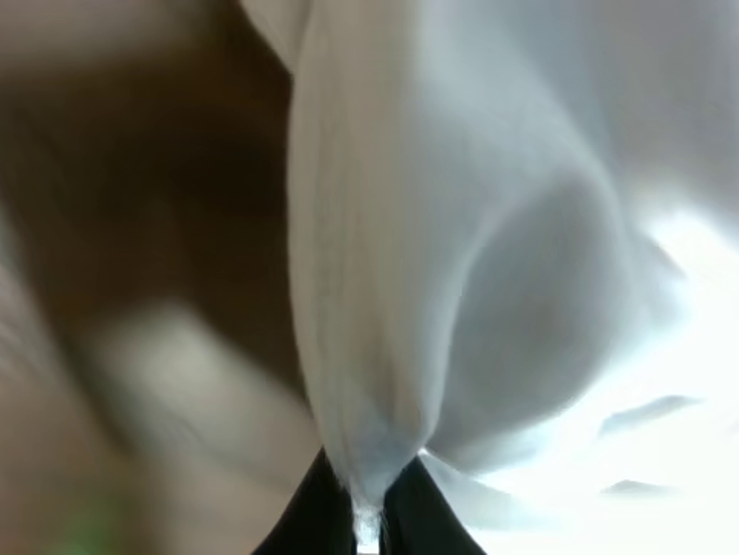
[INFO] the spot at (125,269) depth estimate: 6.8 cm
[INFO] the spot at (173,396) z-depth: 8.3 cm
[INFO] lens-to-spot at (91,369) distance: 7.6 cm
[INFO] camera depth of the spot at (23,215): 6.1 cm
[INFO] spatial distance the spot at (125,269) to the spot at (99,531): 6.3 cm
